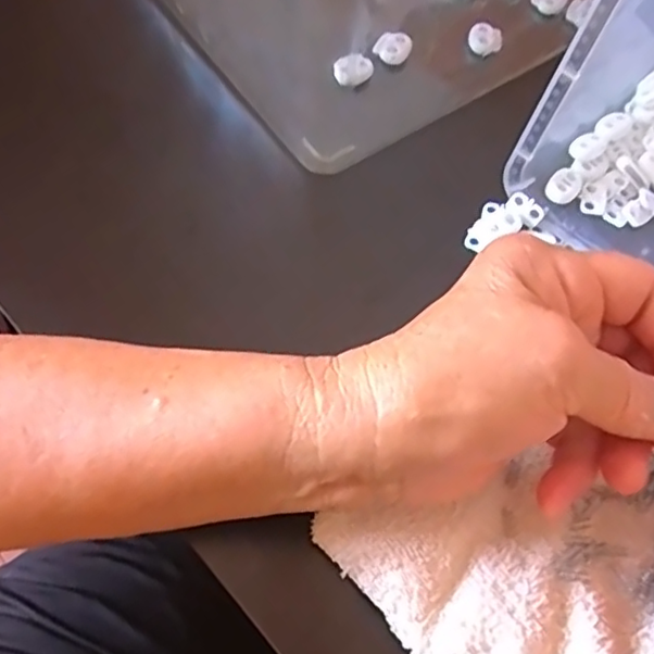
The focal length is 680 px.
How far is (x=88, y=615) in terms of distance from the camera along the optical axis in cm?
40.1

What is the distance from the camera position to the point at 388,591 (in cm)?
24.4

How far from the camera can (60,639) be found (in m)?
0.39

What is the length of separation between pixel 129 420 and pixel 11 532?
0.205 ft

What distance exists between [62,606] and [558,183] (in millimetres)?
366

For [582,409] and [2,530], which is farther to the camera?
[2,530]

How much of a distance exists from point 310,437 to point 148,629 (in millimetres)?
266

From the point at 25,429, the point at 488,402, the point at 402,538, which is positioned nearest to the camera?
the point at 488,402

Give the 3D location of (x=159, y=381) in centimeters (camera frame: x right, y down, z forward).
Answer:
(-5.5, 1.8, 22.3)

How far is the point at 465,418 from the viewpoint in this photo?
0.646 feet

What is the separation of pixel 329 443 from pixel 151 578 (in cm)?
27.1

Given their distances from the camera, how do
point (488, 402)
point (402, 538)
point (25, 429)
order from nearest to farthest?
1. point (488, 402)
2. point (25, 429)
3. point (402, 538)

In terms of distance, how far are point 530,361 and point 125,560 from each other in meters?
0.33

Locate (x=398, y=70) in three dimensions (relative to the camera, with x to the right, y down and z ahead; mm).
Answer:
(40, -145, 380)

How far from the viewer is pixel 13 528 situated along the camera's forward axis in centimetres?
23.1

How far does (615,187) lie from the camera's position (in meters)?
0.34

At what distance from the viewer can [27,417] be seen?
0.22 metres

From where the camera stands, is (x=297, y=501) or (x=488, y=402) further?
(x=297, y=501)

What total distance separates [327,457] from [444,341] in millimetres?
51

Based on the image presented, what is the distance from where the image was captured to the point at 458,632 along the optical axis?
23.6 cm

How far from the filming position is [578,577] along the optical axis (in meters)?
0.25

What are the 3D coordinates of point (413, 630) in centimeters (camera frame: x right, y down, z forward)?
(3.0, 10.7, 23.8)
